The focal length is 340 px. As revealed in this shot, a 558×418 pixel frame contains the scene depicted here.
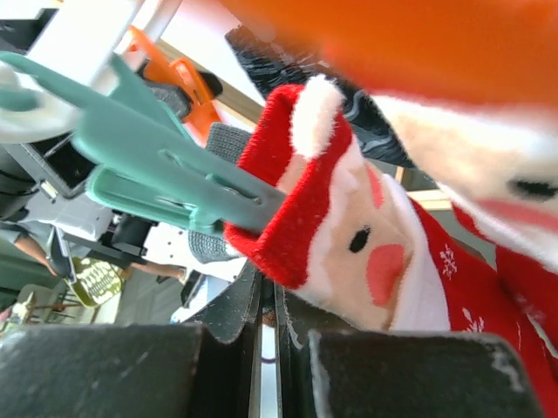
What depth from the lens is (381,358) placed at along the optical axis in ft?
0.11

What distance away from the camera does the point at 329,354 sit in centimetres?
3.3

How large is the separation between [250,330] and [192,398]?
41 mm

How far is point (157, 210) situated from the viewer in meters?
0.09

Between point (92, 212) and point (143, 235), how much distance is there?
0.08m

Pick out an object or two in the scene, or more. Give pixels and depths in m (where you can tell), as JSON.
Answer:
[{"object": "teal clip", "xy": [174, 187]}, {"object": "red Santa sock", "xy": [349, 235], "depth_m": 0.094}]

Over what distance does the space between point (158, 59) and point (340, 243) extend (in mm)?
158

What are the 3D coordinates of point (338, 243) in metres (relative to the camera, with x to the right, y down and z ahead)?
(0.016, 0.008, 0.092)

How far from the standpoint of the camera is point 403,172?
511mm

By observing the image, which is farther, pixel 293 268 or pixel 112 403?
pixel 293 268

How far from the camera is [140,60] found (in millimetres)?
191

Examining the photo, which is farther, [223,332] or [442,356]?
[223,332]

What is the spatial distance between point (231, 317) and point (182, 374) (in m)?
0.05

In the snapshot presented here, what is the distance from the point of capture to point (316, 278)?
0.09 meters

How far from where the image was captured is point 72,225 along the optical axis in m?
0.42

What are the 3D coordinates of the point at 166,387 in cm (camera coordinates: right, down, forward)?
(-1.0, 1.6, 3.0)

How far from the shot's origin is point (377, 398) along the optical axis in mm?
30

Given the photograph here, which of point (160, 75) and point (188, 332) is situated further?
point (160, 75)
